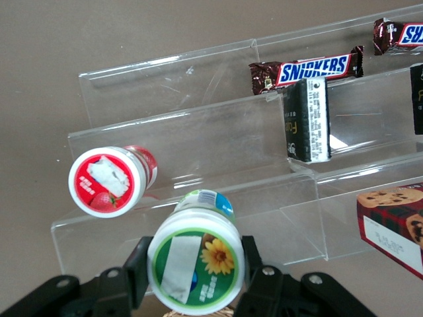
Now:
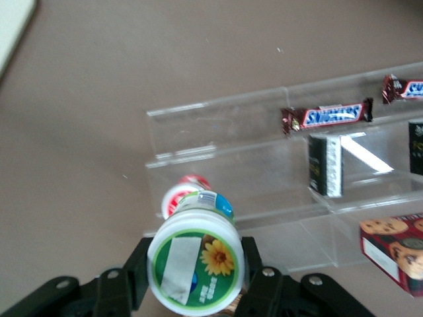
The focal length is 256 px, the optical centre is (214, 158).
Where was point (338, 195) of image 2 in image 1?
[326, 159]
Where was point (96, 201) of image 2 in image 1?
[19, 192]
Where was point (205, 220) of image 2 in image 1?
moved
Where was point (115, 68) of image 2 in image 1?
[37, 18]
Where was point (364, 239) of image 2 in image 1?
[365, 218]
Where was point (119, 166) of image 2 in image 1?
[48, 146]
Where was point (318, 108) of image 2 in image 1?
[296, 61]
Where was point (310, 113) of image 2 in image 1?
[287, 67]
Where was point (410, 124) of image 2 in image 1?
[412, 70]
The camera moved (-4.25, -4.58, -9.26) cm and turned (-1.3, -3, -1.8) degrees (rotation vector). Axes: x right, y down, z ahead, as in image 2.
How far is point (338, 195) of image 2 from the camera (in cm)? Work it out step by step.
In image 1: (326, 159)
Lens distortion: small
Corrected for the turn = (326, 159) rotated by (1.3, 3, 1.8) degrees = (342, 157)
Shift in y = 157 − 195 = -38 px
Pixels from centre = 157 − 158 = -1 px
Depth = (focal length × move down − pixels from centre × move ahead) ÷ shift = (256 × (-4.58) − (-1) × (-9.26)) ÷ (-38) = (-1172.48 − 9.26) ÷ (-38) = -1181.74 ÷ (-38) = 31.1 cm
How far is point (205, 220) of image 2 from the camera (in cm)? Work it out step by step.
In image 1: it moved, so can't triangulate
Estimated depth ≈ 13.7 cm
